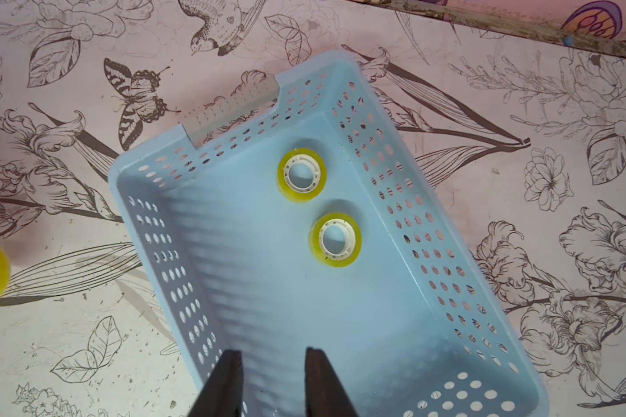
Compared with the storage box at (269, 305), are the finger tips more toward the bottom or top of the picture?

bottom

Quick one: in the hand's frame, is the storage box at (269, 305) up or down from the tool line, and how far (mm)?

down by 128

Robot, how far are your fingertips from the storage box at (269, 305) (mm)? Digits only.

200

